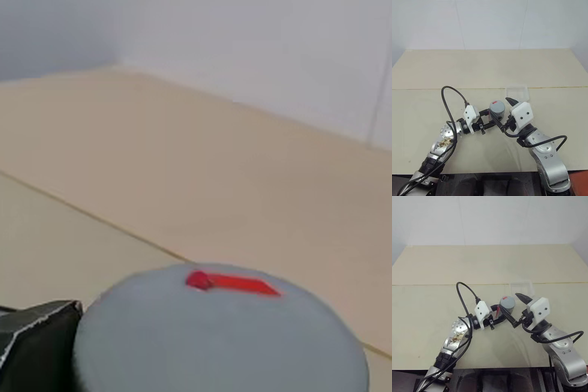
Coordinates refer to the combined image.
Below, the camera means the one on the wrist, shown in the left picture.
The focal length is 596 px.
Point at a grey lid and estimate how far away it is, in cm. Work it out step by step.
Pixel: (219, 362)
Edge pixels: (77, 382), (367, 382)
Size in pixels = 367 - 77 = 290 px
True size ~ 4.2 cm
Distance = focal length * true size / size in pixels = 596 * 4.2 / 290 = 8.6 cm
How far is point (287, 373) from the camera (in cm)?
8.5
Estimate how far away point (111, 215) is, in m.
0.441
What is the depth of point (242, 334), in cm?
9.1
